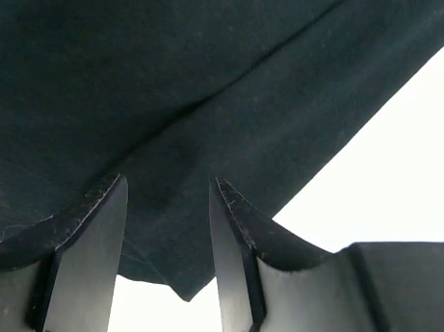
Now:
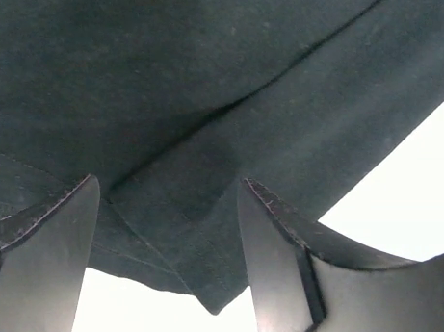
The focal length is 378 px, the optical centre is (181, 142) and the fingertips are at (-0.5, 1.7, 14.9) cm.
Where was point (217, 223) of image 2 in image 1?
[187, 215]
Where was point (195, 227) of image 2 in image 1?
[167, 220]
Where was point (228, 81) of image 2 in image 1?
[196, 80]
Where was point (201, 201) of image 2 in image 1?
[172, 195]
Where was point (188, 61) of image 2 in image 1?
[158, 62]
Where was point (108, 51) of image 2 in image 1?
[84, 52]
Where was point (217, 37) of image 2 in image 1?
[185, 39]
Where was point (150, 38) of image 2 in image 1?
[123, 41]
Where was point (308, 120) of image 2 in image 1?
[271, 116]
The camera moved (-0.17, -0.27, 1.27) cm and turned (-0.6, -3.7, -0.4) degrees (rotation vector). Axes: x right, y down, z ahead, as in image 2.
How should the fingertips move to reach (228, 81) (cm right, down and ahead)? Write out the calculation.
Match in image 1: (196, 80)
Lens distortion: small
With the camera's turn undone = (196, 80) rotated by (0.6, 3.7, 0.4) degrees = (221, 76)
Shift in x = 221 - 228 = -7 px, too small to triangulate
Estimated depth: about 14.5 cm
Right of the camera = (x - centre x) * depth / focal length = (228 - 181) * 14.5 / 378 = 1.8 cm
Down from the camera = (y - centre y) * depth / focal length = (81 - 142) * 14.5 / 378 = -2.3 cm
Offset = (right, down, depth) - fingertips = (1.8, -2.3, 14.5) - (-0.5, 1.7, 14.9) = (2.3, -4.0, -0.4) cm
Is that point where the fingertips would close? no
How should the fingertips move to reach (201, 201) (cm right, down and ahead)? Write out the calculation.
Match in image 1: (172, 195)
Lens distortion: small
With the camera's turn undone = (172, 195) rotated by (0.6, 3.7, 0.4) degrees = (196, 191)
Shift in y = 191 - 201 = -10 px
Pixels from centre = 191 - 142 = 49 px
Depth = (focal length * move down - pixels from centre * move ahead) / shift = (378 * (-0.27) - 49 * 1.27) / (-10) = (-102.06 - 62.23) / (-10) = -164.29 / (-10) = 16.4 cm
Right of the camera = (x - centre x) * depth / focal length = (201 - 181) * 16.4 / 378 = 0.9 cm
Down from the camera = (y - centre y) * depth / focal length = (201 - 142) * 16.4 / 378 = 2.6 cm
Offset = (right, down, depth) - fingertips = (0.9, 2.6, 16.4) - (-0.5, 1.7, 14.9) = (1.4, 0.9, 1.5) cm
Is that point where the fingertips would close? maybe
